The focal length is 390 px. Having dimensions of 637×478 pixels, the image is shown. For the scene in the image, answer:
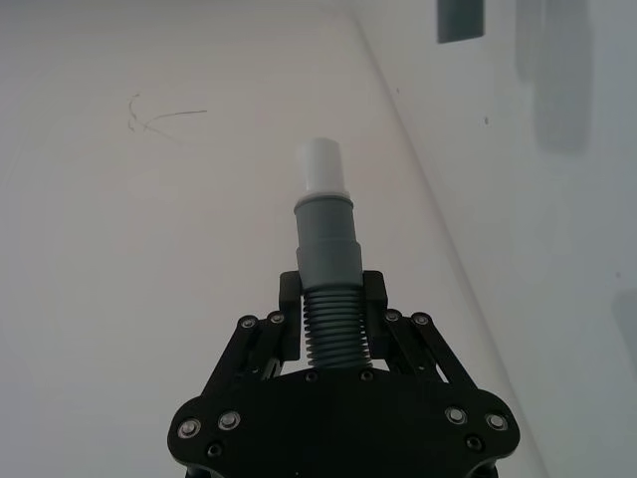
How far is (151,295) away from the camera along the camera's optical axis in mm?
458

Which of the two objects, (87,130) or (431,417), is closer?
(431,417)

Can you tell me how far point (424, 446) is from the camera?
0.09m

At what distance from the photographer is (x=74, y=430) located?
0.40 m

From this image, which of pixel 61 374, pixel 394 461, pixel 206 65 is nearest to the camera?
pixel 394 461

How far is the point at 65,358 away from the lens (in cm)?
42.6

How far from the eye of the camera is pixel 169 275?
0.47 meters

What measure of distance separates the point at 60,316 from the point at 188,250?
0.16m

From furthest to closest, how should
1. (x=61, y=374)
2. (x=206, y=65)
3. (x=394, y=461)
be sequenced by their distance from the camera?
(x=206, y=65), (x=61, y=374), (x=394, y=461)

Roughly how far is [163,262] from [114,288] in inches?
2.43

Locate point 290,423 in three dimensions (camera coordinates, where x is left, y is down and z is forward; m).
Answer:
(0.007, 0.046, 0.098)

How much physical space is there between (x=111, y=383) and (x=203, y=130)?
1.102ft

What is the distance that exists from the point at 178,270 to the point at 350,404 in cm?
40.7

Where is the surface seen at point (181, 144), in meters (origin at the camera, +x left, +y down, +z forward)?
(0.184, -0.130, 0.530)

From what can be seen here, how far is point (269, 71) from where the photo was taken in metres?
0.58

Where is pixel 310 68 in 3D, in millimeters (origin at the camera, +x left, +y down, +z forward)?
(11, -260, 588)

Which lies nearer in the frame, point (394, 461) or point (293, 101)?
point (394, 461)

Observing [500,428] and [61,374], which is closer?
[500,428]

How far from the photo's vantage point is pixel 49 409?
406 millimetres

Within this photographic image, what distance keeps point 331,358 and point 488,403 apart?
0.06 m

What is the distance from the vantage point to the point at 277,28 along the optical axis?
613 mm

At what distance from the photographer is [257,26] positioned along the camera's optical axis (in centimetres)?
61.0

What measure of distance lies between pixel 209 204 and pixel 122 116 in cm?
18.7
